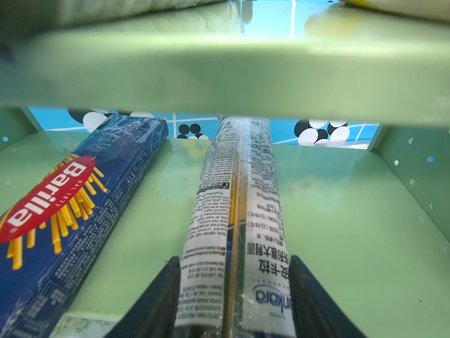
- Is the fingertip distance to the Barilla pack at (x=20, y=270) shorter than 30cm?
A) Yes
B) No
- A)
